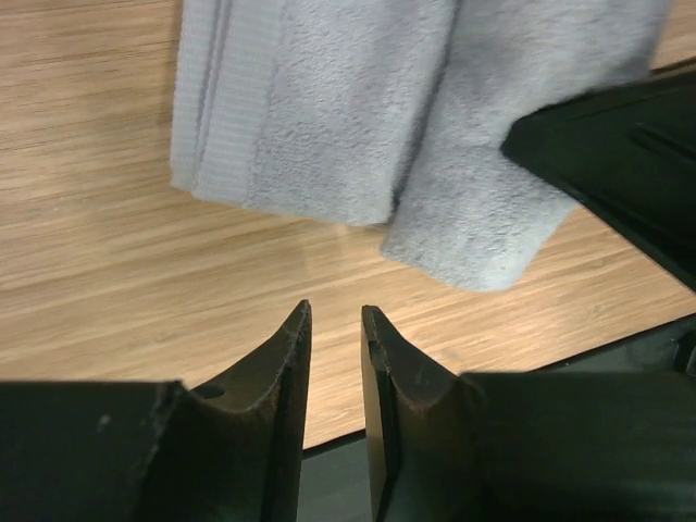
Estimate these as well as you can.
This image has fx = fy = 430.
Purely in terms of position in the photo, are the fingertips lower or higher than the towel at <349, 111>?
lower

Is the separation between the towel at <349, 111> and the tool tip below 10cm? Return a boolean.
true

